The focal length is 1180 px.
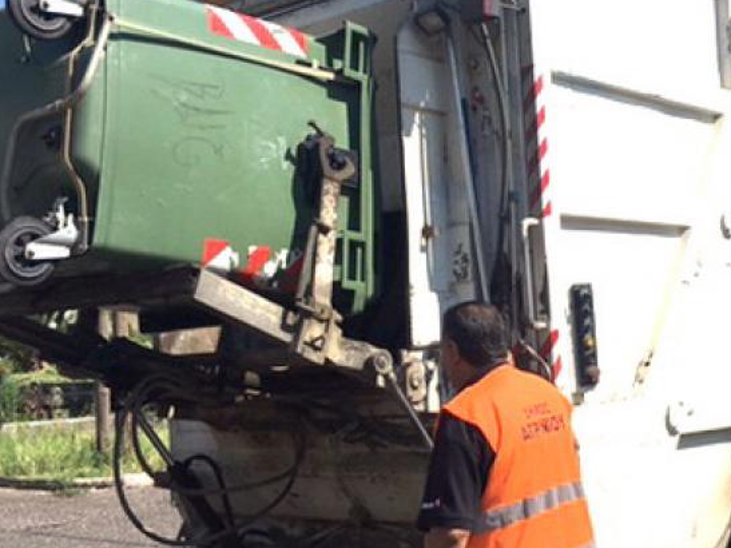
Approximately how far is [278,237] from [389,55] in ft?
2.93

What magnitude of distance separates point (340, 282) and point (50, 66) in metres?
1.11

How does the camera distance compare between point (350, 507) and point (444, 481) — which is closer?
point (444, 481)

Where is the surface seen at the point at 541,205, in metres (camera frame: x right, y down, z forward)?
(0.58, -0.23, 3.92)

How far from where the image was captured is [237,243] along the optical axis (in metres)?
3.53

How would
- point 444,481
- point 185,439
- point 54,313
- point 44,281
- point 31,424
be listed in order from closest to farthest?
1. point 444,481
2. point 44,281
3. point 54,313
4. point 185,439
5. point 31,424

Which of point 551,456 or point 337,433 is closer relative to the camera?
point 551,456

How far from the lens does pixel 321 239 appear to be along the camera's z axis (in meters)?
3.65

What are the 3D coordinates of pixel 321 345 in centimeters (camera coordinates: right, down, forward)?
(-13, 22, 360)

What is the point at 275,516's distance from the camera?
15.9ft

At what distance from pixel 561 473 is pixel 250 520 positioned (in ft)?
6.31

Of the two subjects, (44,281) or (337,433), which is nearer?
(44,281)

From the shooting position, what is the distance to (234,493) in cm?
493

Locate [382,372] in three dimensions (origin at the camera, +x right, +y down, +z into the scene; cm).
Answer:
(5, 31, 367)

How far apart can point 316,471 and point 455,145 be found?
1417 millimetres

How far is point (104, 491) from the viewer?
522 inches

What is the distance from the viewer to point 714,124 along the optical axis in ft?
15.5

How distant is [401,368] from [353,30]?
1129 mm

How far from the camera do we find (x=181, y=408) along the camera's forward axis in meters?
4.75

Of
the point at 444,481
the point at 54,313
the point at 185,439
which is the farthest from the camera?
the point at 185,439

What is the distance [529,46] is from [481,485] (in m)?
1.70

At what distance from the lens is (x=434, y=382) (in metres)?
3.84

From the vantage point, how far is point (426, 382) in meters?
3.82
